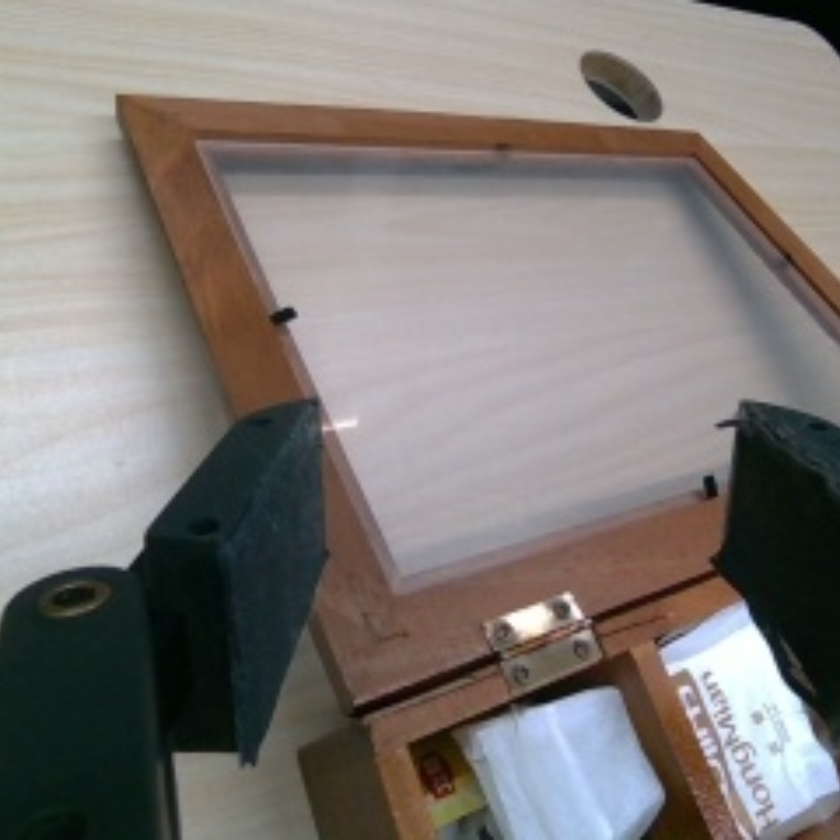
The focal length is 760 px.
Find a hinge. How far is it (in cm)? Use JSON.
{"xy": [544, 642], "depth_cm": 15.6}
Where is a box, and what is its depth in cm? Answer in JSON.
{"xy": [530, 288], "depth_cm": 28.2}
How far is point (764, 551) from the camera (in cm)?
9.2
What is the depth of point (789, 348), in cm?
33.7
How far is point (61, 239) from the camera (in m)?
0.211
